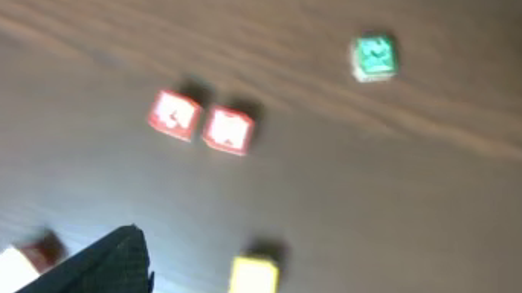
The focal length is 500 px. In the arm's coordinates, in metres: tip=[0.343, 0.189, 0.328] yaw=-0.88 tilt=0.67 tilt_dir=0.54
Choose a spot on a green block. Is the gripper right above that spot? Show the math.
Green block: at (373, 48)
Spot straight below the gripper: (287, 215)
Error right in the image: about 0.068 m
Error up in the image: about 0.141 m
Image right, in the arm's axes = (cos(yaw), sin(yaw)) = (cos(-0.88), sin(-0.88)) = (0.637, -0.771)
Image up, in the arm's axes = (-sin(yaw), cos(yaw)) = (0.771, 0.637)
Move = error right * image right + error up * image up = 0.068 * (0.637, -0.771) + 0.141 * (0.771, 0.637) = (0.152, 0.037) m
New position = tip + move = (0.343, 0.189) + (0.152, 0.037) = (0.495, 0.226) m
Length of the move = sqrt(0.152^2 + 0.037^2) = 0.156 m
Lined up (within 0.02 m)? 0.156 >= 0.02, so no
